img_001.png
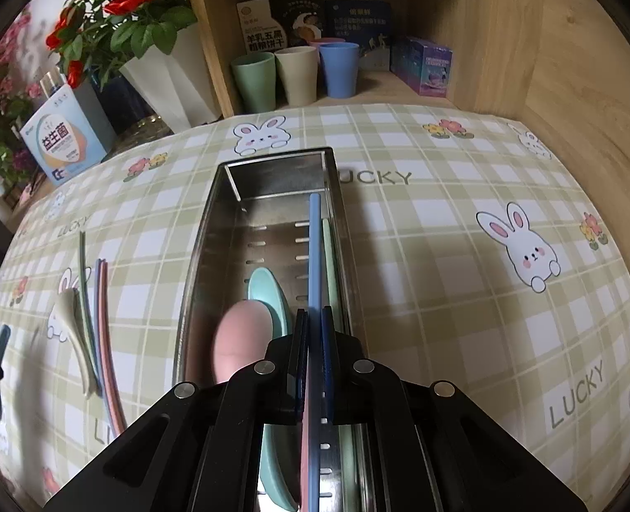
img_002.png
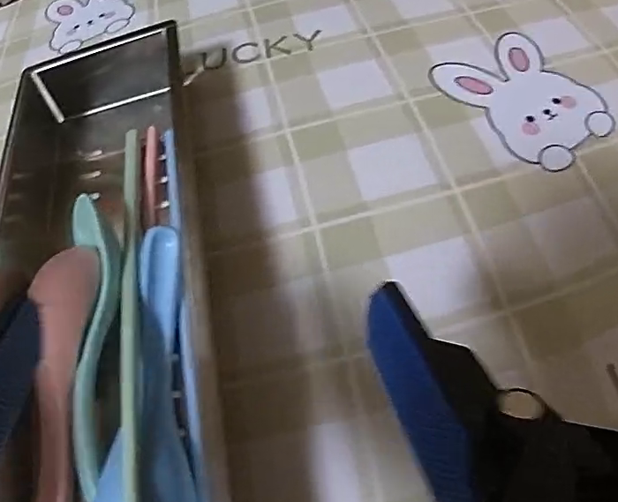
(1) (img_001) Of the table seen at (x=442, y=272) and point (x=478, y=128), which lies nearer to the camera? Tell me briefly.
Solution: It looks like the table seen at (x=442, y=272) is nearer.
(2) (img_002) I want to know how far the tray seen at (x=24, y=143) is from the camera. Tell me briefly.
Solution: The tray seen at (x=24, y=143) sits about 24.7 cm away.
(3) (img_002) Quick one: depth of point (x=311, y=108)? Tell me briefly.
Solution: Its depth is about 27.6 cm.
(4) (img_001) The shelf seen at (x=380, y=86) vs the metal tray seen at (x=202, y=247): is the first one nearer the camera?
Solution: no
